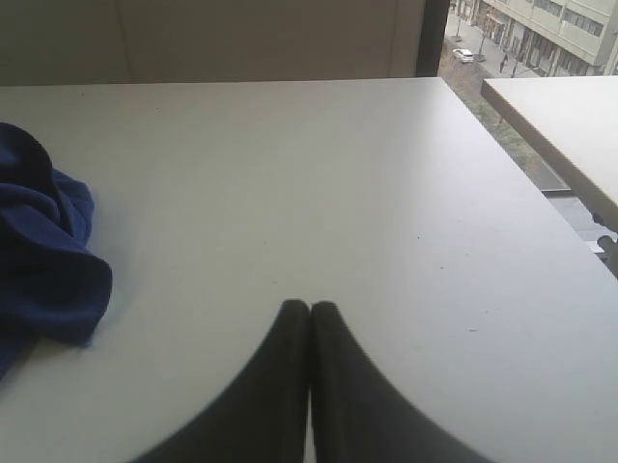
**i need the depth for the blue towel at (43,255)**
12.6 inches

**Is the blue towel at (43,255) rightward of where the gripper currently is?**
nope

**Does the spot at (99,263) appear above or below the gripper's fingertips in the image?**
above

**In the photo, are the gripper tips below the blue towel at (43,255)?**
yep

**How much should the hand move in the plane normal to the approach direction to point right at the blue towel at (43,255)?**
left 6.8 inches, then down 2.6 inches

